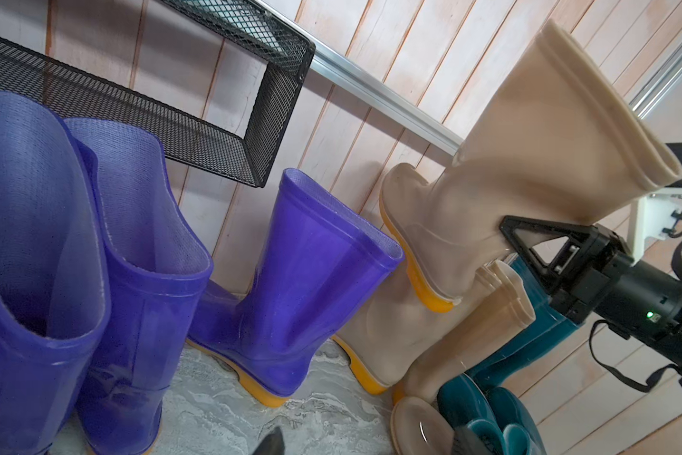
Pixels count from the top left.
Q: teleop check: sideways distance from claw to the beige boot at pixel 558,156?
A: 15.3 cm right.
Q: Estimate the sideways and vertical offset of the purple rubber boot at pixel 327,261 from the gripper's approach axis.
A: 4.2 cm left; 6.0 cm down.
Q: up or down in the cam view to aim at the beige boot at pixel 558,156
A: Up.
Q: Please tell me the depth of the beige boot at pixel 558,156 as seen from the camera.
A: Around 25.5 cm.
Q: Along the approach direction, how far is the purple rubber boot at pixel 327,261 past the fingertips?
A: Around 23.0 cm.
